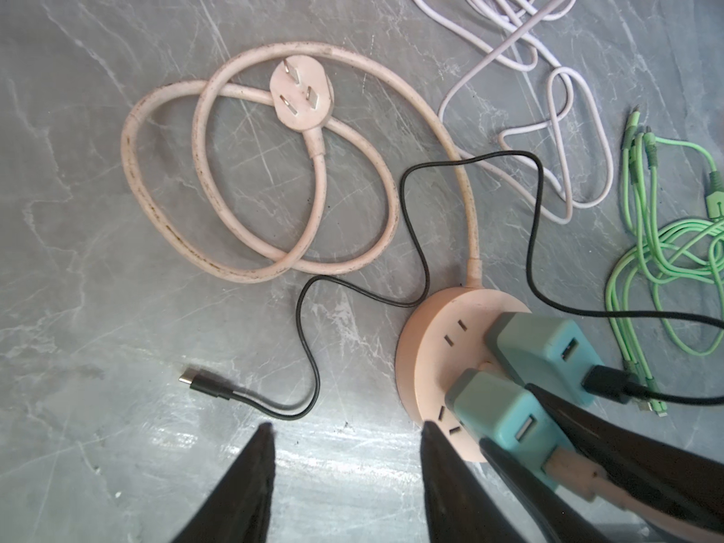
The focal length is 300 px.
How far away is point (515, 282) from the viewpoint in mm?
241

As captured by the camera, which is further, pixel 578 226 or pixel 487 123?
pixel 578 226

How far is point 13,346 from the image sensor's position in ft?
0.490

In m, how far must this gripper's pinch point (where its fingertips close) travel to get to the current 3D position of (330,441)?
0.115

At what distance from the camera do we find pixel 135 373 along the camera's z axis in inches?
6.50

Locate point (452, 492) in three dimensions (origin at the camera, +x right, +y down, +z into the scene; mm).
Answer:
(20, 46, 70)

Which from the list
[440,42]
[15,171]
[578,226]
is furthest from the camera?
[578,226]

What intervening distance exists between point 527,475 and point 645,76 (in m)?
0.351

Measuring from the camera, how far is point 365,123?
8.19 inches

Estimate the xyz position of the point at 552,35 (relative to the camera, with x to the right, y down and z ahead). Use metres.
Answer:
(0.158, -0.184, 0.258)

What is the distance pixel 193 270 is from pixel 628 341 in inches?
13.36

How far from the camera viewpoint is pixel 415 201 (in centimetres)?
21.8

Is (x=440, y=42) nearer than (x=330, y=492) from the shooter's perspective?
No

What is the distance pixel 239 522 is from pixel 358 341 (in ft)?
0.462

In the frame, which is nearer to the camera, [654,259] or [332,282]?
[332,282]

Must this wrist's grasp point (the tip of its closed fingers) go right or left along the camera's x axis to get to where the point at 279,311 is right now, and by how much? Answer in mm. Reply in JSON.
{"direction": "left", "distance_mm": 47}

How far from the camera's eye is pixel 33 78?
154mm

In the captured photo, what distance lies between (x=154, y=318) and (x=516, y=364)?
0.209m

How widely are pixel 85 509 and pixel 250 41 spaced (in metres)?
0.268

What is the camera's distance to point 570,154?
0.261 m

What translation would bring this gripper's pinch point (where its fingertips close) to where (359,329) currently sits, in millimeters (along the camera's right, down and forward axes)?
(2, -13, 109)

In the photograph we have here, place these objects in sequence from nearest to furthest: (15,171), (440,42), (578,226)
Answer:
(15,171) < (440,42) < (578,226)

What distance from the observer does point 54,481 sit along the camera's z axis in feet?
0.504

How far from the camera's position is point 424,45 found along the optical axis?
0.731ft

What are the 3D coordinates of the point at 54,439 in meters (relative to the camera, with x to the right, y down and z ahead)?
(-0.162, 0.083, 0.154)

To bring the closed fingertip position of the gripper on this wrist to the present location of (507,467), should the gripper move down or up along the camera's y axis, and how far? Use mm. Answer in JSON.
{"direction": "down", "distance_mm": 26}

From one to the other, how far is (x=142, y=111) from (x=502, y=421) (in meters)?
0.219
